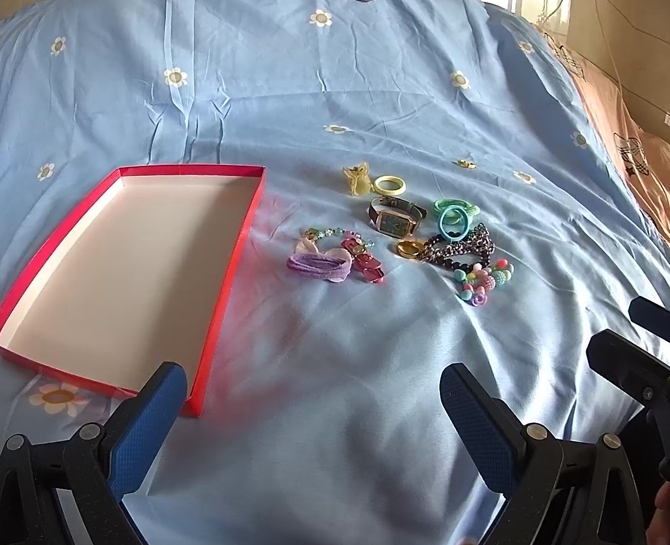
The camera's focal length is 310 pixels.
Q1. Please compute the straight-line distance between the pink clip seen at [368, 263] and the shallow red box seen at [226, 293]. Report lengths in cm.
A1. Around 11.4 cm, point to point.

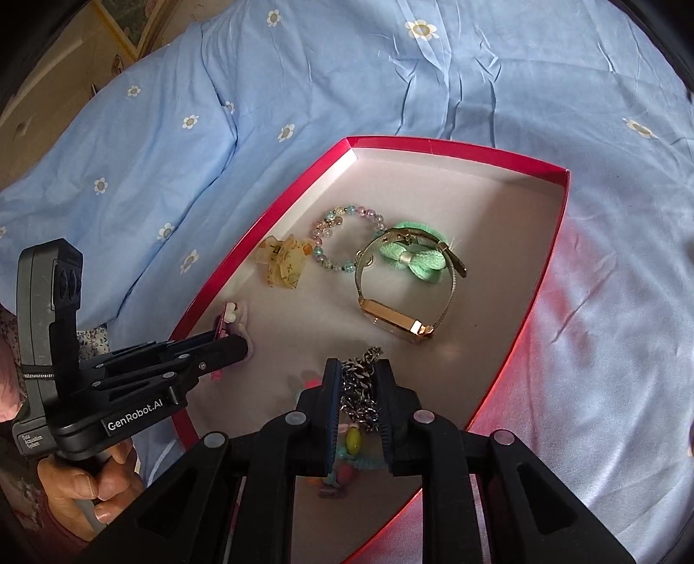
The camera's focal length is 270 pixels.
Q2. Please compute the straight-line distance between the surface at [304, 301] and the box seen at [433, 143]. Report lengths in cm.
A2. Around 16.1 cm, point to point.

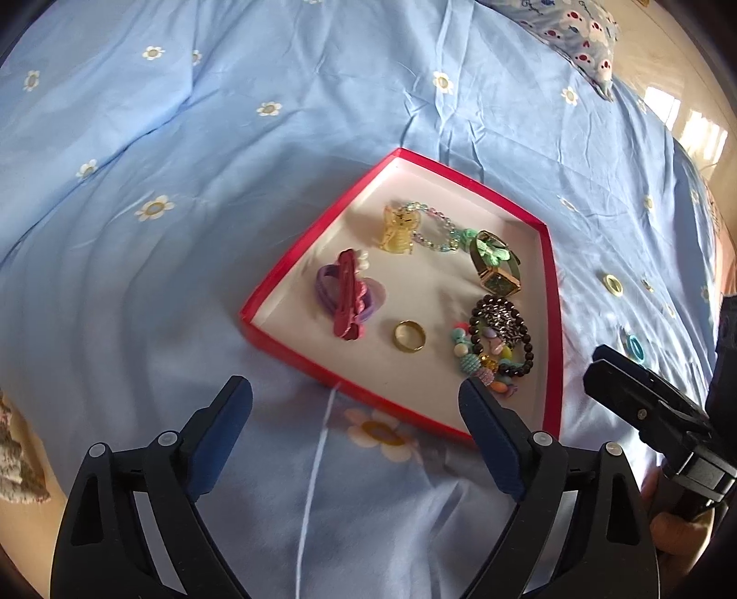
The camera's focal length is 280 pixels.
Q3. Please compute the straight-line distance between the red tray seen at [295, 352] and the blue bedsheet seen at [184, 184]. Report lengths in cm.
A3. Around 28.4 cm, point to point.

